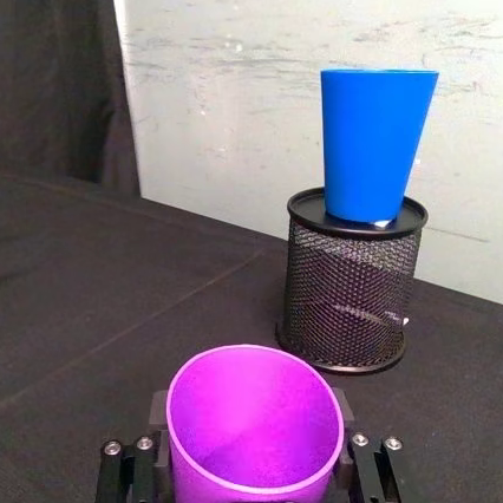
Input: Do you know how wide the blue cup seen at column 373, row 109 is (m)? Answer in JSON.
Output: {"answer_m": 0.050}
